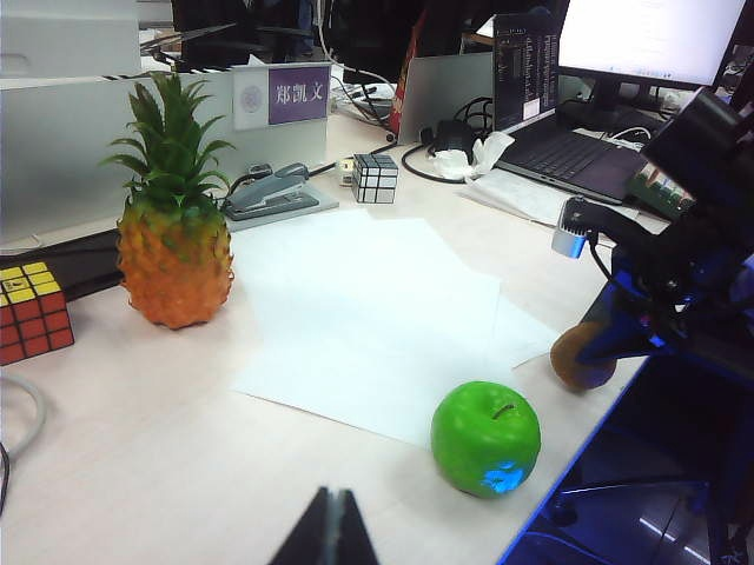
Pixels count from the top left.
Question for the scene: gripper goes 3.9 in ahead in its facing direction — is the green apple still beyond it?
Yes
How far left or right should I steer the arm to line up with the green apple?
3.0 in to the right
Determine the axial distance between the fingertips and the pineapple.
14.0 in
